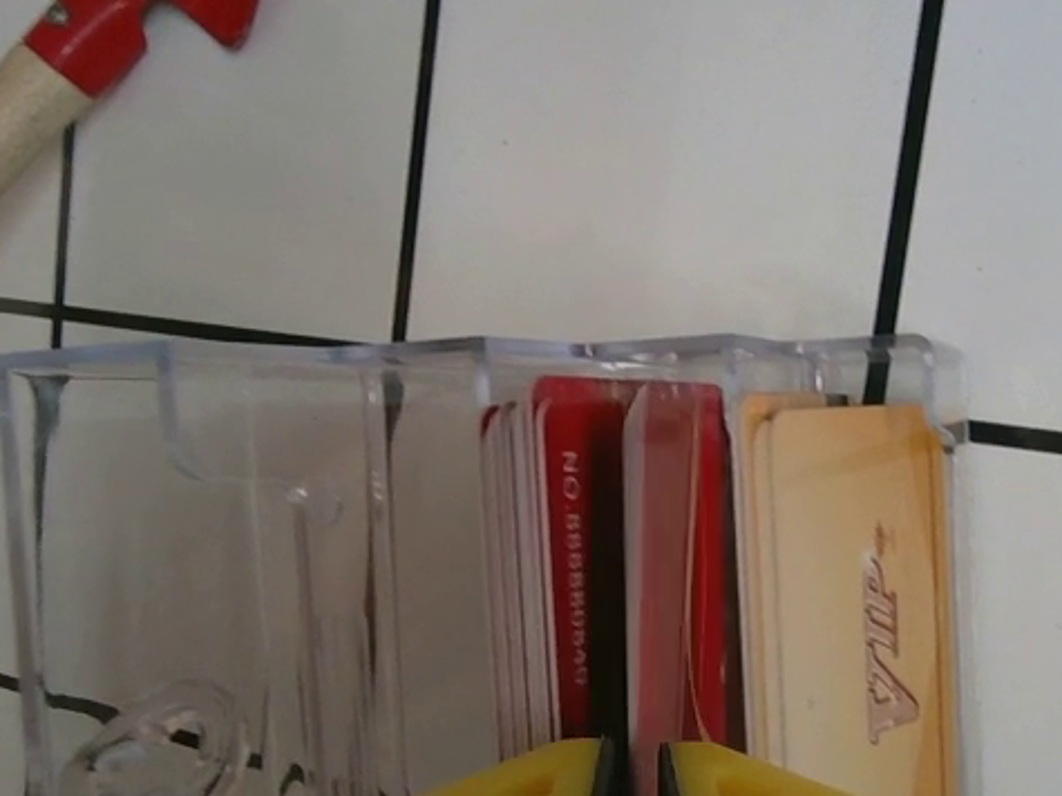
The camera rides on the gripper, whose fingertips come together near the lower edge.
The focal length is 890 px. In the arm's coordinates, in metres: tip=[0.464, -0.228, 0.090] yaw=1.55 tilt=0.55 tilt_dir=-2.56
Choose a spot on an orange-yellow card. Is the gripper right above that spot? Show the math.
Orange-yellow card: pixel (855, 490)
Spot straight below the gripper: (651, 768)
Offset right in the image ≈ 0.019 m
Offset up in the image ≈ 0.029 m
Image right, in the arm's axes = (cos(yaw), sin(yaw)) = (cos(1.55), sin(1.55)) = (0.021, 1.000)
Image up, in the arm's axes = (-sin(yaw), cos(yaw)) = (-1.000, 0.021)
Move = offset right * image right + offset up * image up = 0.019 * (0.021, 1.000) + 0.029 * (-1.000, 0.021) = (-0.029, 0.020) m
New position = tip + move = (0.464, -0.228) + (-0.029, 0.020) = (0.435, -0.208) m
Distance to move = sqrt((-0.029)^2 + 0.020^2) = 0.035 m
Lined up (within 0.02 m)? 0.035 >= 0.02, so no
